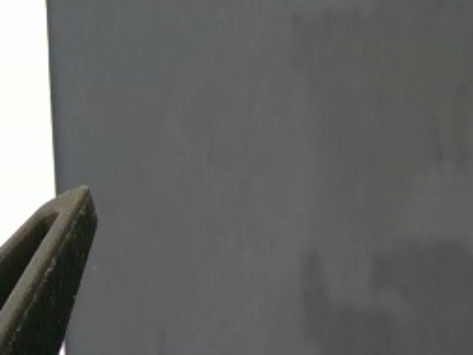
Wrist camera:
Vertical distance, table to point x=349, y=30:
0 centimetres
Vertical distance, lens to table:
41 centimetres
